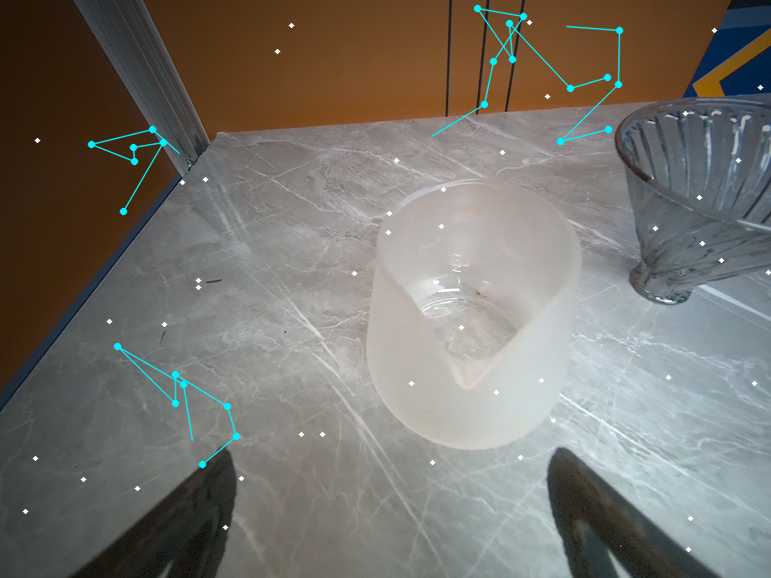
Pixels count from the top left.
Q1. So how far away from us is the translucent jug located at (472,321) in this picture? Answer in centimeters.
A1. 20.2 cm

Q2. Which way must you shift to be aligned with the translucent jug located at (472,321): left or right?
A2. right

